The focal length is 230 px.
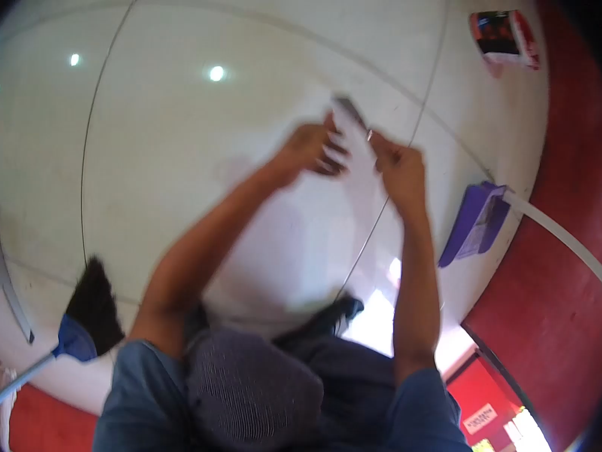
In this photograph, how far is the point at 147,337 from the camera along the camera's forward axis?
200 mm

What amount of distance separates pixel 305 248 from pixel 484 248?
2.738ft

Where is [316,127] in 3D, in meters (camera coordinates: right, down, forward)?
(0.021, -0.127, 0.282)

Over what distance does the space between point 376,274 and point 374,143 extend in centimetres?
36.2

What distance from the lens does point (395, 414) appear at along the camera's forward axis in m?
0.225

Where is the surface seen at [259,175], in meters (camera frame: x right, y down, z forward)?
(-0.051, -0.063, 0.279)

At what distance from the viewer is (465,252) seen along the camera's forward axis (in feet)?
2.334

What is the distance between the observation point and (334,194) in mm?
429

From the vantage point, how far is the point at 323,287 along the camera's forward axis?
1.786 feet

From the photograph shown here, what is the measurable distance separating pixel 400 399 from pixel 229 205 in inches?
14.04

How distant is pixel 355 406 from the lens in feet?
1.029

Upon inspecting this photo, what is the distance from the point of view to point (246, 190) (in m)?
0.280

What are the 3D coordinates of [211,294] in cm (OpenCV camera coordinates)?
(-19.5, 14.9, 46.5)

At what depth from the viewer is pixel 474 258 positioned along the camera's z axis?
76.6 cm

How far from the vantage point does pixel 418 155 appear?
0.271 meters
